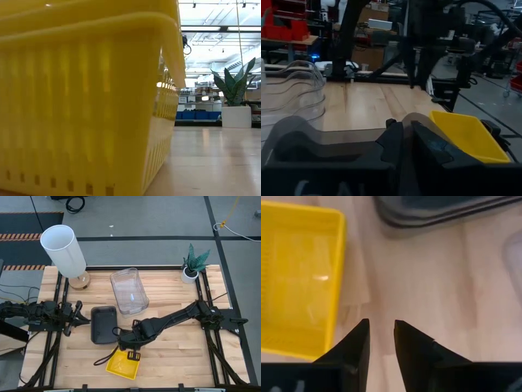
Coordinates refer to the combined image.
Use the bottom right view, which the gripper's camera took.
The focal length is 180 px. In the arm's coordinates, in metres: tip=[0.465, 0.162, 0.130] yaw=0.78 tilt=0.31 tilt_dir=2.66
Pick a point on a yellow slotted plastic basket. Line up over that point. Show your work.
Yellow slotted plastic basket: pixel (283, 282)
Going straight down, the gripper lands at: (384, 301)
Error right in the picture ≈ -0.140 m
Error up in the picture ≈ 0.026 m
Picture right, in the arm's axes = (cos(yaw), sin(yaw)) = (cos(0.78), sin(0.78)) = (0.711, 0.703)
Picture up, in the arm's axes = (-sin(yaw), cos(yaw)) = (-0.703, 0.711)
Move = error right × picture right + error up × picture up = -0.140 × (0.711, 0.703) + 0.026 × (-0.703, 0.711) = (-0.118, -0.080) m
Target = tip + move = (0.465, 0.162) + (-0.118, -0.080) = (0.347, 0.082) m
Length of the move = √((-0.118)² + (-0.080)²) = 0.143 m
Lined up to begin with (within 0.02 m)? 0.143 ≥ 0.02, so no
